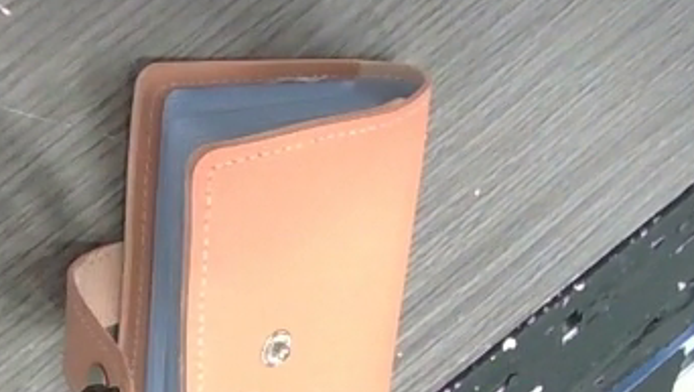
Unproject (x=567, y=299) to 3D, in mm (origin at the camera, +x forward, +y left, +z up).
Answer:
(303, -71, -35)

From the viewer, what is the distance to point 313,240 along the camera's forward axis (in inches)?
7.54

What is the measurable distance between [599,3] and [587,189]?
5.7 centimetres

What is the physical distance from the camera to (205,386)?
183 mm

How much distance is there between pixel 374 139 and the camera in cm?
19.3

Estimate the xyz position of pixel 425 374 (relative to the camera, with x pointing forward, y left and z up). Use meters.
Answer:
(0.278, -0.024, -0.056)

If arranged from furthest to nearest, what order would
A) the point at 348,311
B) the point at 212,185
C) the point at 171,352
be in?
the point at 348,311, the point at 171,352, the point at 212,185

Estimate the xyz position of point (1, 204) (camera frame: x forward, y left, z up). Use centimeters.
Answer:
(18.0, 7.4, -0.1)

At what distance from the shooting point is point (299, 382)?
20.5 centimetres

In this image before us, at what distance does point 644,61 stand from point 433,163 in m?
0.077

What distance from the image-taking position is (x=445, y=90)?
240 mm

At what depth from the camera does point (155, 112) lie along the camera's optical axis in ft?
0.591

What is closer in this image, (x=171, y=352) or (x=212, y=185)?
(x=212, y=185)

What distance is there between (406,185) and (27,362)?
0.324ft

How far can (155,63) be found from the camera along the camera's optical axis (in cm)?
18.9

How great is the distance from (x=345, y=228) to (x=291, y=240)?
0.017 metres

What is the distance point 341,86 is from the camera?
20.4 centimetres

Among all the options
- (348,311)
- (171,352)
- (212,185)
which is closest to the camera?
(212,185)

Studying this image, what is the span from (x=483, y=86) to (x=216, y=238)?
10.5 centimetres

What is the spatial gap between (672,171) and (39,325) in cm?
21.1

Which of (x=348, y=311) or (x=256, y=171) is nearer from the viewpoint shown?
(x=256, y=171)

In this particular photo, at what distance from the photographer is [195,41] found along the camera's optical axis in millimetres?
194
